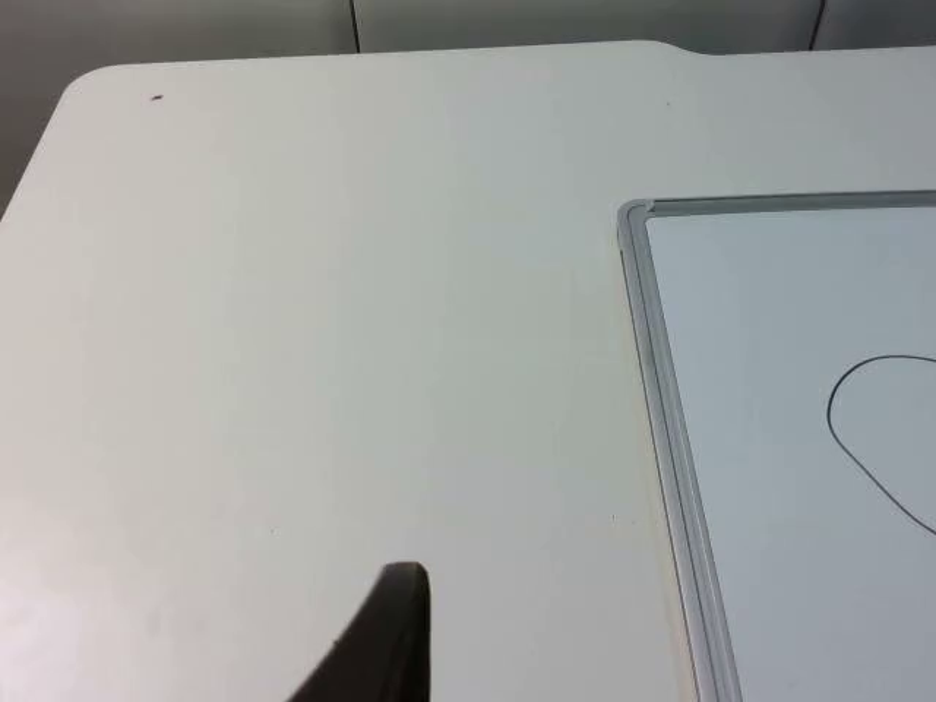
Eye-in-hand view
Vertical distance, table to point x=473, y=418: 0.00m.
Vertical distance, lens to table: 0.38m.
